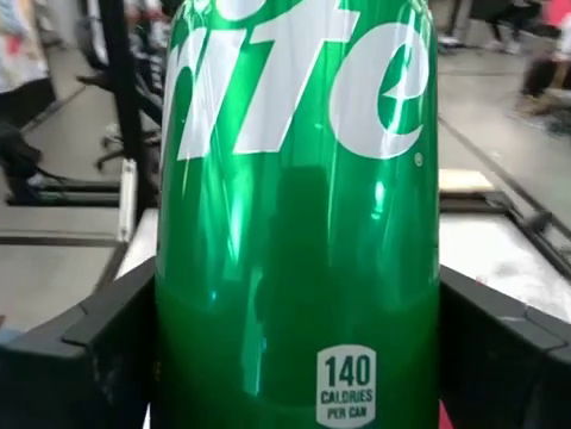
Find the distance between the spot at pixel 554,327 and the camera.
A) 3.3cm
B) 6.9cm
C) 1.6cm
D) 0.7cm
B) 6.9cm
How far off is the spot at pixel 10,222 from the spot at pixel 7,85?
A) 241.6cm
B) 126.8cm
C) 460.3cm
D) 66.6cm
B) 126.8cm
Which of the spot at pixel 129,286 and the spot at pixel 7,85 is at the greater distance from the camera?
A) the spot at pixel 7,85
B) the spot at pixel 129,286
A) the spot at pixel 7,85
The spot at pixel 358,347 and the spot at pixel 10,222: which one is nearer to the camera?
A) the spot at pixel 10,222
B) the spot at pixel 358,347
B) the spot at pixel 358,347
